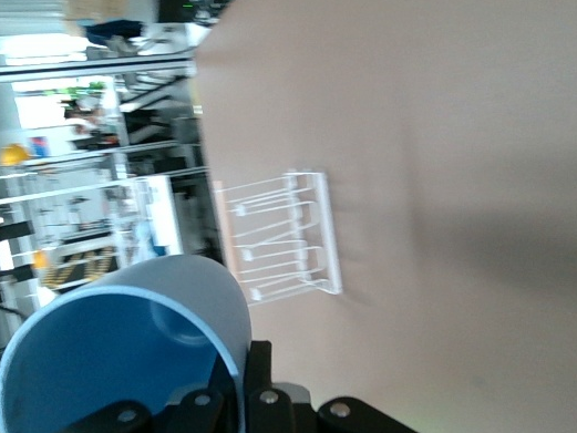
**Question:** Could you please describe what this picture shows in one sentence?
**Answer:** A black gripper holds a blue cup near a plain, pale surface with a white wire rack on it, and a cluttered room with metal framing is visible in the background.

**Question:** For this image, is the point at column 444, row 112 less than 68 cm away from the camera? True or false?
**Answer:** true

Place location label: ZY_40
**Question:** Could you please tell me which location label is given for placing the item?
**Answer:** The label is ZY_40

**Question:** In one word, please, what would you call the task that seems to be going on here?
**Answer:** Moving

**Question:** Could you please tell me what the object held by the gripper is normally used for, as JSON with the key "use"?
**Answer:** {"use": "holding drinks"}

